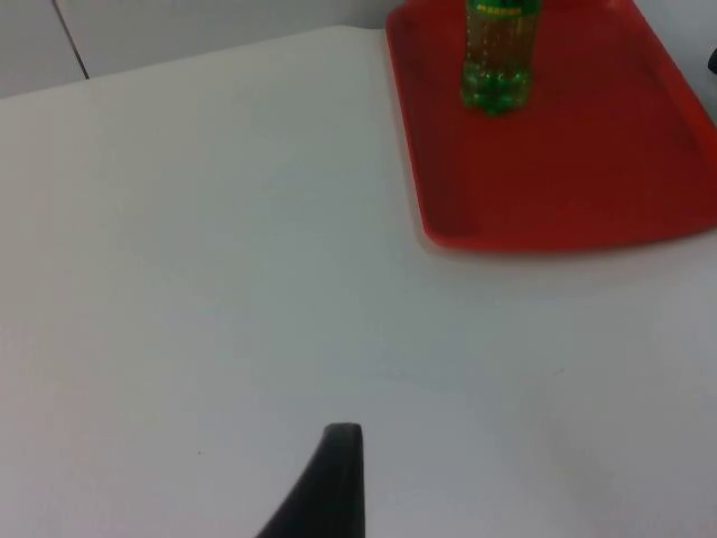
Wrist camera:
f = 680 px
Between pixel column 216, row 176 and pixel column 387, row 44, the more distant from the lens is pixel column 387, row 44.
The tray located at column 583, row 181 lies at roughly 56.2 cm from the camera.
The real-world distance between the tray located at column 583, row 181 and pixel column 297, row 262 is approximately 24.1 cm.
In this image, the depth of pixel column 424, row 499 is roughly 40.4 cm.
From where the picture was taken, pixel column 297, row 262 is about 52.9 cm away.
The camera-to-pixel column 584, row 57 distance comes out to 67.2 cm.
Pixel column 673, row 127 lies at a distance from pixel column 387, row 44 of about 29.3 cm.
